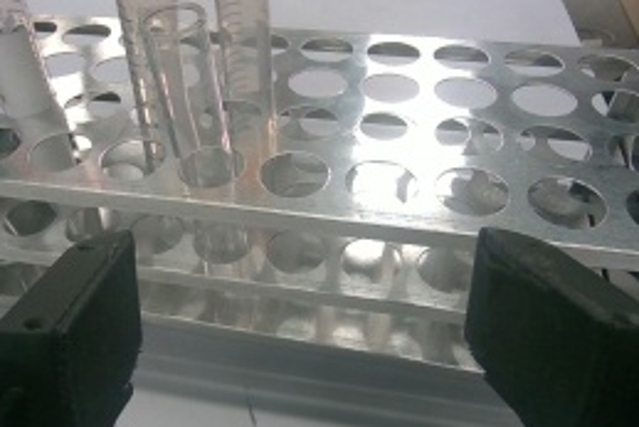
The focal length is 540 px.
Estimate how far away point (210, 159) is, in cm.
14.9
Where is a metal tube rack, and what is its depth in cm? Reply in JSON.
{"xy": [450, 136], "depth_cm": 15.8}
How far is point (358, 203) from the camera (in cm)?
13.6
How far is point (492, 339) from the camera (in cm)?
9.3
